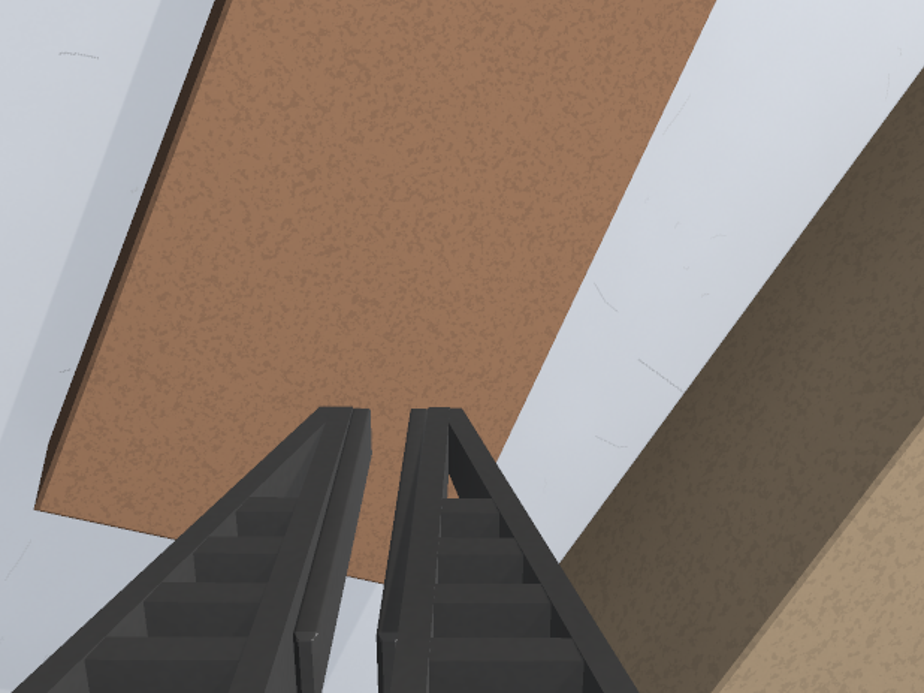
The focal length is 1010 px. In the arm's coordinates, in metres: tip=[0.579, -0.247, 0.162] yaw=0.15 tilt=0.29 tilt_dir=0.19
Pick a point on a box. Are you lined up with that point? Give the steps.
Box: pixel (377, 183)
Spot straight below the gripper: (312, 251)
Offset right in the picture ≈ 0.012 m
Offset up in the picture ≈ 0.011 m
Picture right, in the arm's axes = (cos(yaw), sin(yaw)) = (cos(0.15), sin(0.15)) = (0.989, 0.149)
Picture up, in the arm's axes = (-sin(yaw), cos(yaw)) = (-0.149, 0.989)
Move = offset right × picture right + offset up × picture up = 0.012 × (0.989, 0.149) + 0.011 × (-0.149, 0.989) = (0.010, 0.013) m
Goal = tip + move = (0.579, -0.247) + (0.010, 0.013) = (0.589, -0.234) m
Distance to move = √(0.010² + 0.013²) = 0.016 m
Lined up (within 0.02 m)? 0.016 < 0.02, so yes
